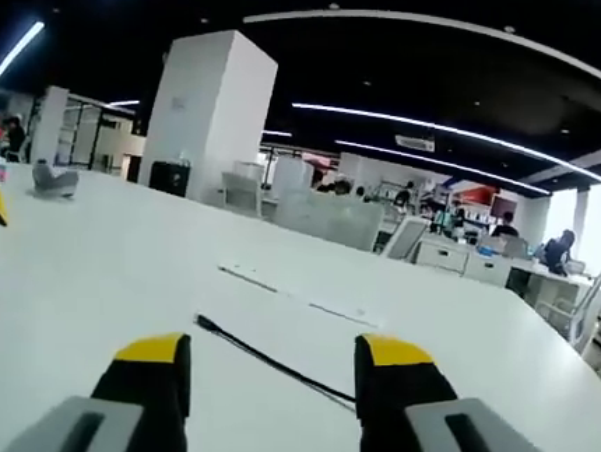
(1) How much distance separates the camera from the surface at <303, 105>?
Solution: 495.1 cm from the camera.
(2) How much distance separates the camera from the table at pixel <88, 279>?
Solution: 31.0 cm from the camera.
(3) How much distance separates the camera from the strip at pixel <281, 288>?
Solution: 48.6 cm from the camera.
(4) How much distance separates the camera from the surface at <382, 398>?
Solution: 7.1 cm from the camera.
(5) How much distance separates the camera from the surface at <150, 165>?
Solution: 318.7 cm from the camera.
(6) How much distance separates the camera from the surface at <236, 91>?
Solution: 307.8 cm from the camera.
